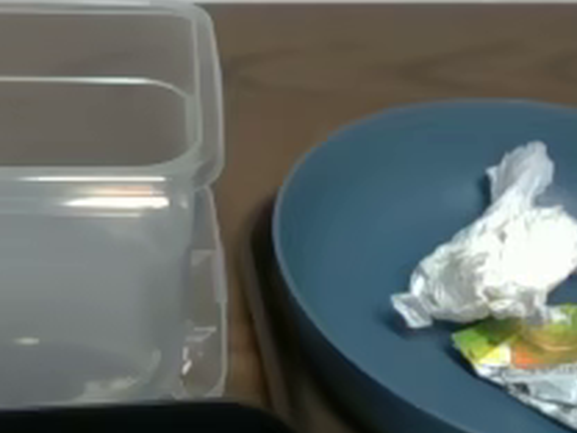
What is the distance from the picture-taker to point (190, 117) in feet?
1.07

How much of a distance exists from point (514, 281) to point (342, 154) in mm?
85

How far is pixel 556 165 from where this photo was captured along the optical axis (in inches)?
15.59

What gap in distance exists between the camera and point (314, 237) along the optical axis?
35.4 centimetres

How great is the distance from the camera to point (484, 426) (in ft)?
1.03

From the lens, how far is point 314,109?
0.48m

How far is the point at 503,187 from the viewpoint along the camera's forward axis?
0.38 metres

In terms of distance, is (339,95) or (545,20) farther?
(545,20)

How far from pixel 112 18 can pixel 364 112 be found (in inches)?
7.19

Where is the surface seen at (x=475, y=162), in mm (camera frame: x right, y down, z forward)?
(80, -24, 398)

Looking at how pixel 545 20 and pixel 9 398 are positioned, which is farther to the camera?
pixel 545 20

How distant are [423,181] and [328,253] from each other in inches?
2.47

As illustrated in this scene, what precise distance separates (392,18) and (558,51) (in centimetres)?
10.6

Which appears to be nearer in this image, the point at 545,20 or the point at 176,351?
the point at 176,351

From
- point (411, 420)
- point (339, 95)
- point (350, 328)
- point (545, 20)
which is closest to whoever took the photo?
point (411, 420)

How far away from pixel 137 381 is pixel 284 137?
18.7 cm

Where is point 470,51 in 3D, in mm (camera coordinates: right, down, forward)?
(111, -102, 560)

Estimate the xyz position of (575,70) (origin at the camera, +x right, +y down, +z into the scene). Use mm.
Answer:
(171, -88, 548)

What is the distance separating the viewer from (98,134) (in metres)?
0.37

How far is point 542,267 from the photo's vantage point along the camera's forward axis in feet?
1.12

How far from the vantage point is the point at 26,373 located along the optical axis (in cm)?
30.7

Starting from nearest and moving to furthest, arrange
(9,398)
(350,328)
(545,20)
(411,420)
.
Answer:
(411,420)
(9,398)
(350,328)
(545,20)

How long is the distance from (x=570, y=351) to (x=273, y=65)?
0.27m
